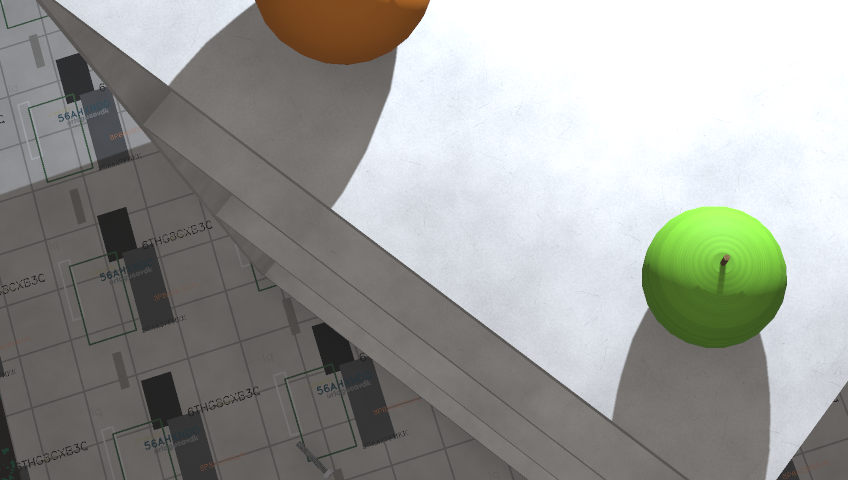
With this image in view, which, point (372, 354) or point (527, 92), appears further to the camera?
point (372, 354)

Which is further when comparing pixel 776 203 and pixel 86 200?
pixel 86 200

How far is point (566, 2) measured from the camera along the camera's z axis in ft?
2.240

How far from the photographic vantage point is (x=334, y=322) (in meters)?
1.386

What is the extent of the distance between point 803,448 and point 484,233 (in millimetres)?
783

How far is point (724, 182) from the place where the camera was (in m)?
0.659

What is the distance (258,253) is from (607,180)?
28.24 inches

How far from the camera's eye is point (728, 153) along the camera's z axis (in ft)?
2.170

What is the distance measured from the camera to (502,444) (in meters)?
1.351

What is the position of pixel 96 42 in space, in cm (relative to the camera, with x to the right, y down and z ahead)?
(-18.4, -11.1, 81.0)

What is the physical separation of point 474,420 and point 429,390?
0.168 feet

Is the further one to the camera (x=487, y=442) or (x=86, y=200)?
(x=86, y=200)

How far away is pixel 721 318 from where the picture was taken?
0.595 metres

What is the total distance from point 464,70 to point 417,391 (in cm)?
72.4

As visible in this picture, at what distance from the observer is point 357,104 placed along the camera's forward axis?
0.677 meters

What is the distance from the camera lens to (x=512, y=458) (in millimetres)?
1347

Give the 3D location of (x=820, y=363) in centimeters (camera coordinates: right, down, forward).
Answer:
(17.6, 5.5, 63.7)
